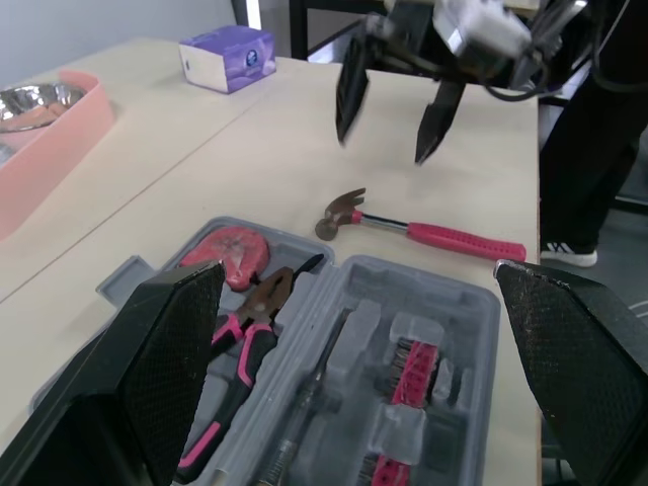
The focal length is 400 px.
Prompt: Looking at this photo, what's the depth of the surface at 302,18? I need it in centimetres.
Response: approximately 121.7 centimetres

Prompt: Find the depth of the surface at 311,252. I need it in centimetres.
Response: approximately 32.8 centimetres

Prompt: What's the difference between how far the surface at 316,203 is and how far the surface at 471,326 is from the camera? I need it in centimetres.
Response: approximately 12.0 centimetres

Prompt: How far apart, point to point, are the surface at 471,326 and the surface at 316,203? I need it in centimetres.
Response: approximately 19.1 centimetres

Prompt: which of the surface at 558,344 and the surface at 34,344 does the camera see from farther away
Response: the surface at 34,344

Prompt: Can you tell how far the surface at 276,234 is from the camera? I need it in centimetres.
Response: approximately 33.9 centimetres

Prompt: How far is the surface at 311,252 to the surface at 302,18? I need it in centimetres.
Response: approximately 112.3 centimetres

